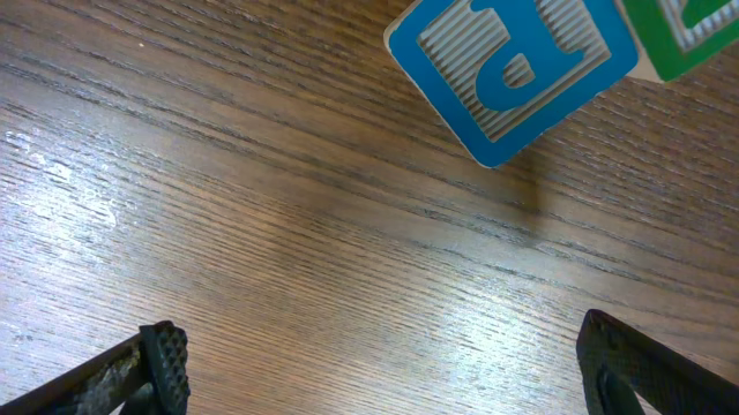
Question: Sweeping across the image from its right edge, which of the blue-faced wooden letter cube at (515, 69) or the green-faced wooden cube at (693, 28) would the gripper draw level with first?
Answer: the green-faced wooden cube

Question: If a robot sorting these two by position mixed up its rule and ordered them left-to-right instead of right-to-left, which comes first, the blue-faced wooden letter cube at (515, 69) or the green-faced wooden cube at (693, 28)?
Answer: the blue-faced wooden letter cube

